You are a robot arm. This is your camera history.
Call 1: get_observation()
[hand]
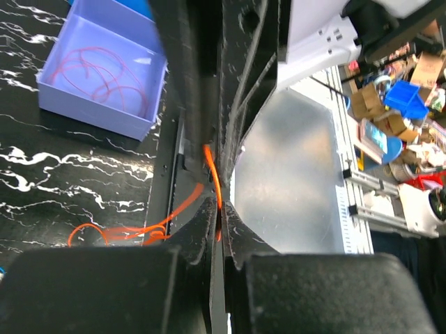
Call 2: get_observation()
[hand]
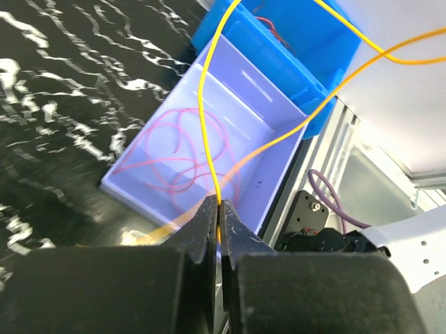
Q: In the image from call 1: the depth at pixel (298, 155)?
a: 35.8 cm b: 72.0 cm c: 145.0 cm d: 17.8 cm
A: b
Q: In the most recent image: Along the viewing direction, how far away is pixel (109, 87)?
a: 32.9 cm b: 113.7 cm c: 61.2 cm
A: a
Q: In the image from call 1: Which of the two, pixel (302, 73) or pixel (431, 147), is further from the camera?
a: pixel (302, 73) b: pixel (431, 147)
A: b
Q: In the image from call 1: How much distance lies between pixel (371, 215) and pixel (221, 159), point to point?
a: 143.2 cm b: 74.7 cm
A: b
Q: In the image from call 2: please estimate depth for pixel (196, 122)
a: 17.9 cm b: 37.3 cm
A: b
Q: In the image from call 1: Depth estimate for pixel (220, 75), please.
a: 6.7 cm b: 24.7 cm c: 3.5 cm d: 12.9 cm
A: d
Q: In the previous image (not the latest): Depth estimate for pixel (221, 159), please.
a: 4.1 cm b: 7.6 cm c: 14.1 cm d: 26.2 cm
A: c
